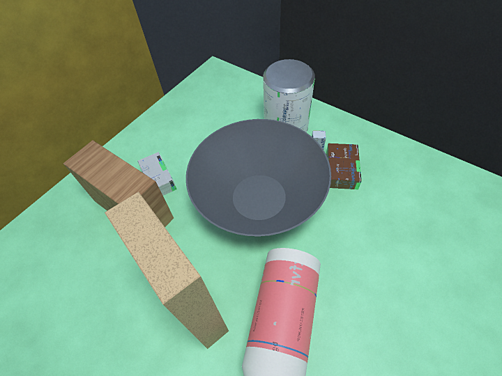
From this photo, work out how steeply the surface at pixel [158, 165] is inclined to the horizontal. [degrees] approximately 0 degrees
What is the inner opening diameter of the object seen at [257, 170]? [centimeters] approximately 18.4 centimeters
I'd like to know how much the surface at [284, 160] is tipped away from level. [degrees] approximately 48 degrees
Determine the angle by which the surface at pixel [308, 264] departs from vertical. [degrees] approximately 57 degrees
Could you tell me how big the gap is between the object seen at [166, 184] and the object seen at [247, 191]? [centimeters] approximately 5.1 centimeters
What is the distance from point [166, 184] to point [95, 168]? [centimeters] approximately 10.1 centimeters
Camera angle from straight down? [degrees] approximately 34 degrees
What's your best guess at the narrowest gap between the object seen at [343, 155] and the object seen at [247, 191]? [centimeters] approximately 3.3 centimeters
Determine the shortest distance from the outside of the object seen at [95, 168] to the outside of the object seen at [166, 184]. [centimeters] approximately 0.8 centimeters
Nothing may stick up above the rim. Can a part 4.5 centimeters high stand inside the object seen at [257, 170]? yes
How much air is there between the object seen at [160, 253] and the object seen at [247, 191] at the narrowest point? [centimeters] approximately 5.2 centimeters
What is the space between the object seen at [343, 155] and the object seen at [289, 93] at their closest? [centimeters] approximately 4.6 centimeters
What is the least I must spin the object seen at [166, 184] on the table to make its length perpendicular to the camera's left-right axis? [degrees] approximately 25 degrees
